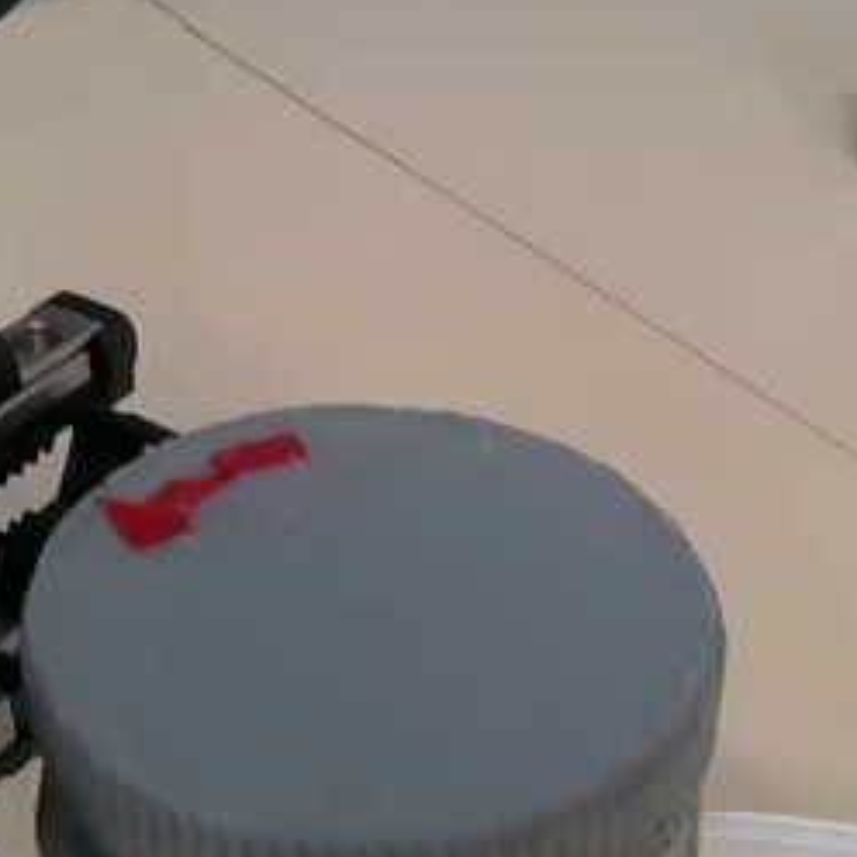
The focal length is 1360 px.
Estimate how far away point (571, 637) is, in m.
0.091
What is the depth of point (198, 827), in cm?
7.9
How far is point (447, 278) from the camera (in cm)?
43.9
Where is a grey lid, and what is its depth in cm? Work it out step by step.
Pixel: (402, 696)
Endpoints: (25, 673), (720, 673)
Apparent size = 720 - 25 = 695 px
True size ~ 4.6 cm
Depth = focal length * true size / apparent size = 1360 * 4.6 / 695 = 9.0 cm
